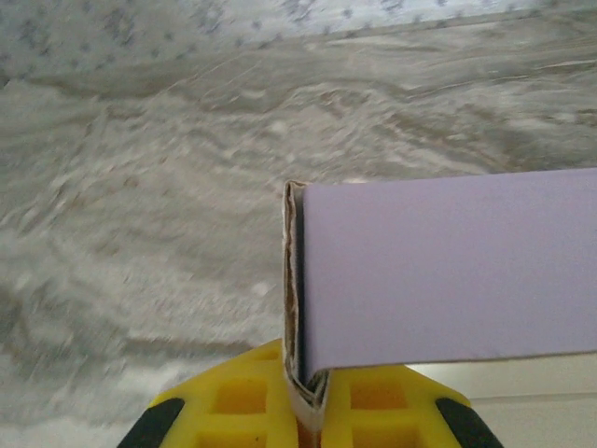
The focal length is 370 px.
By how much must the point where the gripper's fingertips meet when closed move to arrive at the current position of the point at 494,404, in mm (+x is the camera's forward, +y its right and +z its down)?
(84, 92, 53)

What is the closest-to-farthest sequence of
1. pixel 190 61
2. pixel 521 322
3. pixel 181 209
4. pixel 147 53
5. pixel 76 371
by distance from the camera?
pixel 521 322 < pixel 76 371 < pixel 181 209 < pixel 190 61 < pixel 147 53

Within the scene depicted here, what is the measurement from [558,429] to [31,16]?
64.6 cm

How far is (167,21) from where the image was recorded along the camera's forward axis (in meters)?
0.46

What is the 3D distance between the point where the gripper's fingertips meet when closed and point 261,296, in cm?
14.4

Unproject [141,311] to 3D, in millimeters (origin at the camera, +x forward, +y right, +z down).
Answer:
(237, -105, 56)

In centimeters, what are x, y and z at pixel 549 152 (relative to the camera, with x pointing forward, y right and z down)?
(28.5, 19.4, -5.7)

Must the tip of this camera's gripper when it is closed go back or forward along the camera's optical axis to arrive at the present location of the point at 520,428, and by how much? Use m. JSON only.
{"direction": "forward", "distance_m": 0.078}

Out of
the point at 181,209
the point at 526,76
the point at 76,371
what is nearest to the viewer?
the point at 76,371

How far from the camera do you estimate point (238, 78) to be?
41.2 centimetres

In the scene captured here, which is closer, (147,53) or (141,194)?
(141,194)

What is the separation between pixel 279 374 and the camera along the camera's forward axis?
0.07 metres

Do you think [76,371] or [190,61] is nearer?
[76,371]

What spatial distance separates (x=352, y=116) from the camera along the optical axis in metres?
0.34

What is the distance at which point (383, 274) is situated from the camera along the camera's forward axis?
0.198 feet

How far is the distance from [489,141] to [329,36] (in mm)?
259

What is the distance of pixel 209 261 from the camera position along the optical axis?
0.26 meters

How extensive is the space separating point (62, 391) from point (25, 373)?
0.03m

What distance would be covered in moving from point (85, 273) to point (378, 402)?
0.842 feet

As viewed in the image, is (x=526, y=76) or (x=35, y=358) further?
(x=526, y=76)

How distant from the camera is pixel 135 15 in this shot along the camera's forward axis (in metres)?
0.45

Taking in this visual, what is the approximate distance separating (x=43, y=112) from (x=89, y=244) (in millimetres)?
239

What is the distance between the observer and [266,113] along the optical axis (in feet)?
1.19

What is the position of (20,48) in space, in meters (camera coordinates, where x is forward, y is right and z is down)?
(0.483, -0.377, -0.235)

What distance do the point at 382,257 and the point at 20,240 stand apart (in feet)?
1.09

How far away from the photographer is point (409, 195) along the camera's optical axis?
67 mm

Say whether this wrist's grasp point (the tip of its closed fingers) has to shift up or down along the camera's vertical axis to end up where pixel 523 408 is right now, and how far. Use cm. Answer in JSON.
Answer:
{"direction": "down", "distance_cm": 5.4}
